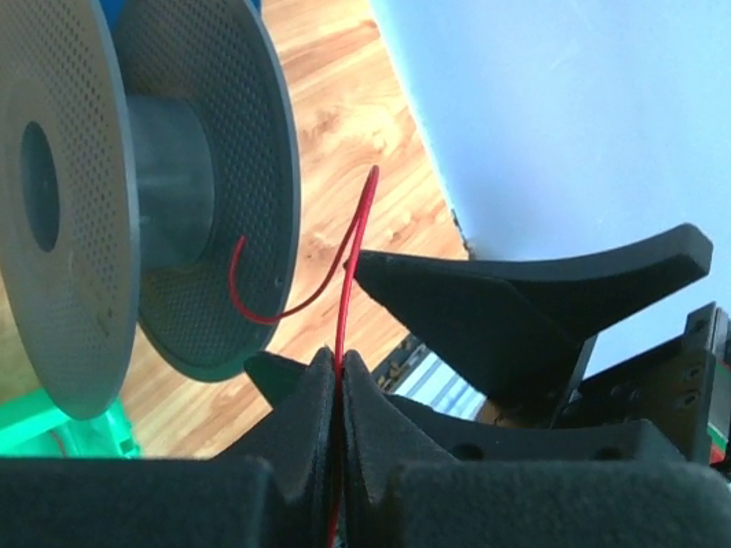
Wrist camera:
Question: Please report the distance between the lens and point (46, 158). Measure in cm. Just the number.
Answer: 25.4

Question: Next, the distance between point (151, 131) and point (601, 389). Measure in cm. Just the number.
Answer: 20.1

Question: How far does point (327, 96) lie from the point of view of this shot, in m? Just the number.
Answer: 0.484

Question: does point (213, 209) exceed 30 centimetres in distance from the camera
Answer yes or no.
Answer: no

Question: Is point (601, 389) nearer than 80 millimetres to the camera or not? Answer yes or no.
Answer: no

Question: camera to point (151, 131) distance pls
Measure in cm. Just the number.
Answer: 24.9

